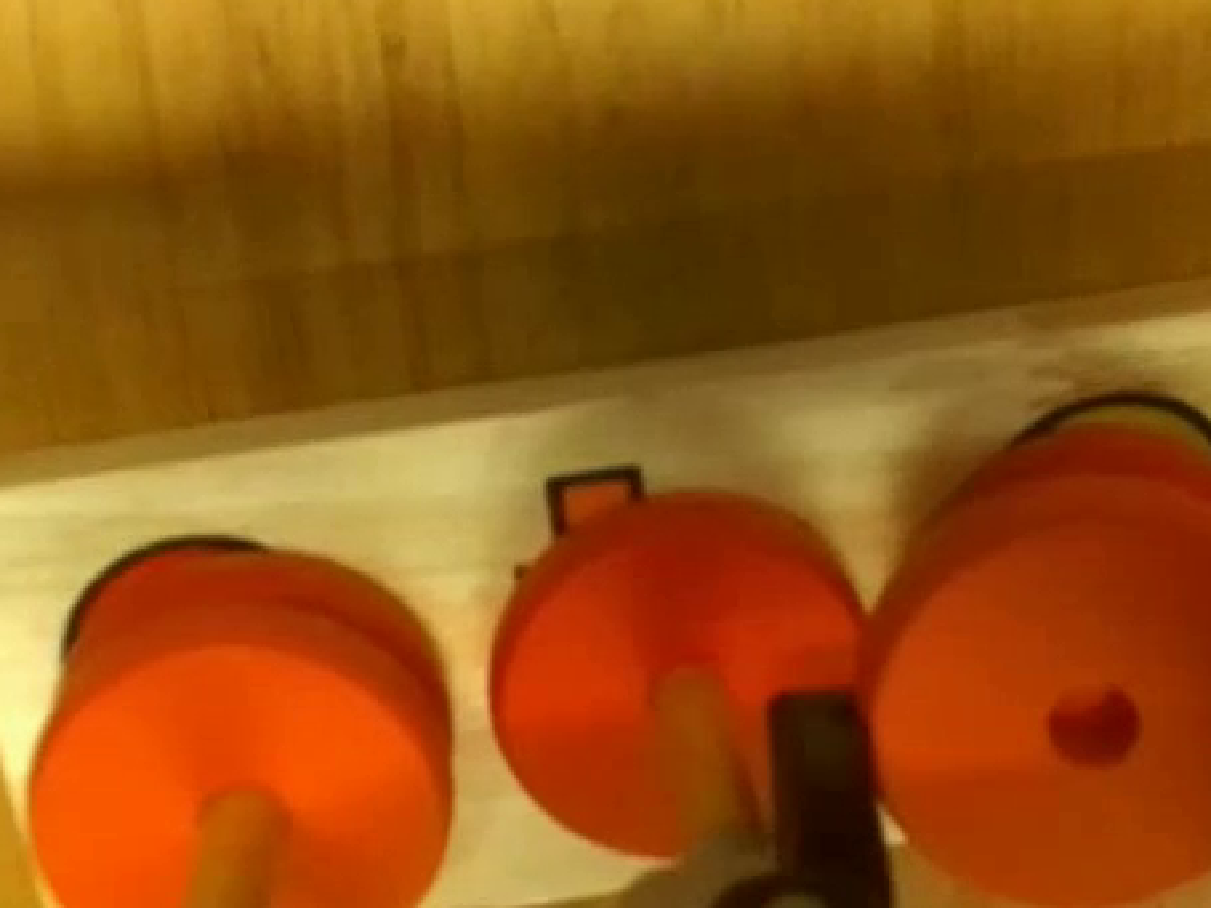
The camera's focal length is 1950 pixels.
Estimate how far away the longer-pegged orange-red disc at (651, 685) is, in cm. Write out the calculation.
Physical span ≈ 3.6 cm
Edge pixels: (564, 829), (764, 502)
Span in pixels = sqrt((764 - 564)^2 + (829 - 502)^2) = 383 px
Depth = focal length * physical span / span in pixels = 1950 * 3.6 / 383 = 18.3 cm
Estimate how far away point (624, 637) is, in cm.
17.6
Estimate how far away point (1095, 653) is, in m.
0.157
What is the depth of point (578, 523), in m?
0.180
